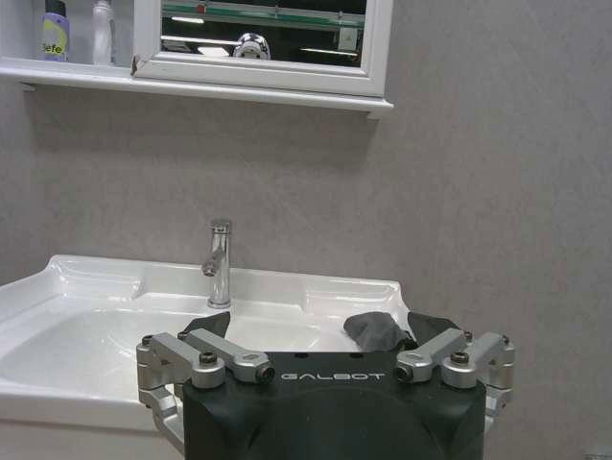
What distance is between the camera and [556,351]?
89.5cm

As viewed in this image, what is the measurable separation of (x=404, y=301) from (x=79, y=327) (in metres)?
0.680

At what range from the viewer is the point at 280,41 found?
72.3 centimetres

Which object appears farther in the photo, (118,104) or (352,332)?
(118,104)

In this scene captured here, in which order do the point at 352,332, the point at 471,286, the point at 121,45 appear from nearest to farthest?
the point at 352,332
the point at 121,45
the point at 471,286

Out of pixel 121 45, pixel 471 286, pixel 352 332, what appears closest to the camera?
pixel 352 332

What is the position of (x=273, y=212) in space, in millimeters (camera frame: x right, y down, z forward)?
(-73, -39, 844)

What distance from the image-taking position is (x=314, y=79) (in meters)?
0.695

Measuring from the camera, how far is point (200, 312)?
2.517ft

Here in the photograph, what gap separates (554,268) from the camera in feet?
2.844

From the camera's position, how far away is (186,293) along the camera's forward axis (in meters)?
0.834

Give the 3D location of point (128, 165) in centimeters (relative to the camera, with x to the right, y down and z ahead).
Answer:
(-39.6, -14.3, 82.4)

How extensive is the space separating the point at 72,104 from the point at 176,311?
1.654 ft

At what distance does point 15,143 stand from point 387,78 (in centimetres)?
82.6

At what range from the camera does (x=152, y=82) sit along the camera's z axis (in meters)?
0.693

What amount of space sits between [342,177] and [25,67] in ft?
2.141

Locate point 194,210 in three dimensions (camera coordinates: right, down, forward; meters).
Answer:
(-0.253, -0.043, 0.841)

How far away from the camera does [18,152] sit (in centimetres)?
81.7

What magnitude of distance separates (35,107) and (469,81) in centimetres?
94.3

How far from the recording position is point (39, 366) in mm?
575

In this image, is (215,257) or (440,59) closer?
(215,257)

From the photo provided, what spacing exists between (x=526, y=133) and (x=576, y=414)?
2.285 ft

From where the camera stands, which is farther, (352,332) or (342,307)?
(342,307)
